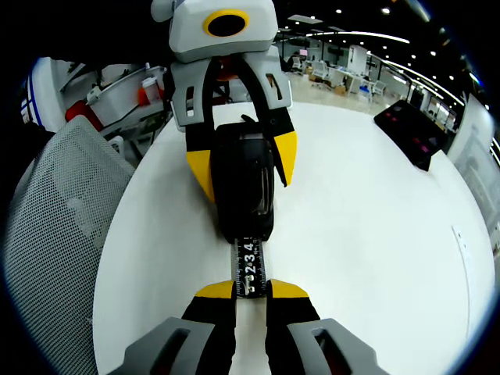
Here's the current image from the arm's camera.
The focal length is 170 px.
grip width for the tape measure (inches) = 1
